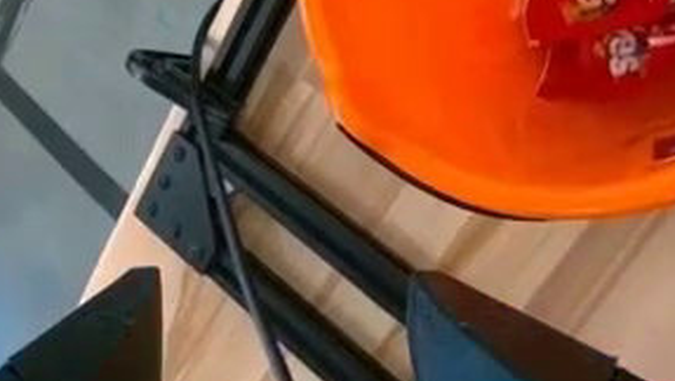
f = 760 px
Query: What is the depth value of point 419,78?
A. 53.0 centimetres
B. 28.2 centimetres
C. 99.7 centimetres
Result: B.
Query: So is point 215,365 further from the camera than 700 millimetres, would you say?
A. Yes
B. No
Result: B.
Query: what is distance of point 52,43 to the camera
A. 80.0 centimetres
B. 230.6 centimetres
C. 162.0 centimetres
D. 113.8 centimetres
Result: C.
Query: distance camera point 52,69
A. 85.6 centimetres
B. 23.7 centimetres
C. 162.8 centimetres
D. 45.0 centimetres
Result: C.
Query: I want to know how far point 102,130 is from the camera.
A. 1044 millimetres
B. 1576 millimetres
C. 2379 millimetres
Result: B.
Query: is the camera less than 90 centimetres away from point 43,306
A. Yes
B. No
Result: B.
